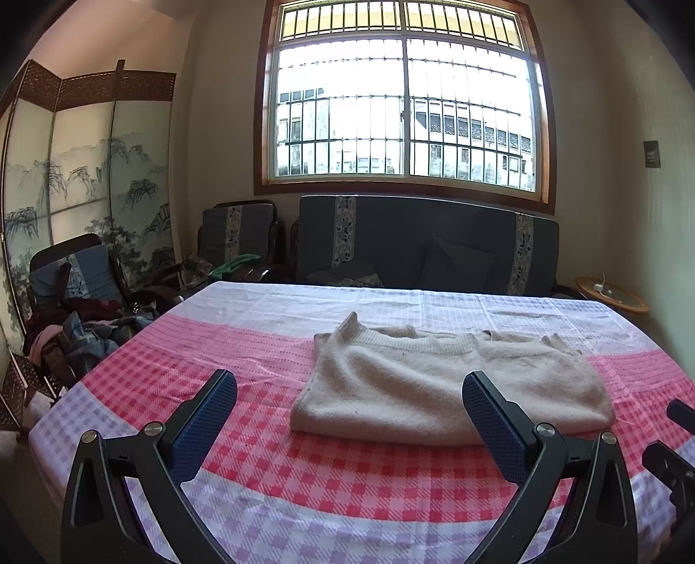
Q: Please determine how far apart the spot at (388, 261) and the spot at (570, 219) are. Use m. Answer in JSON.
A: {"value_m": 1.34}
Q: Measure how far the spot at (525, 146) and the spot at (422, 402) are from each other. Use m. Answer in JSON.
A: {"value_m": 2.04}
Q: Let me check the distance from the spot at (355, 229) to the spot at (337, 418). Use m. Answer in JSON.
A: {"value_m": 1.28}
Q: For this image, determine the depth of the spot at (422, 402). Use m. Answer in JSON.
A: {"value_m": 0.29}
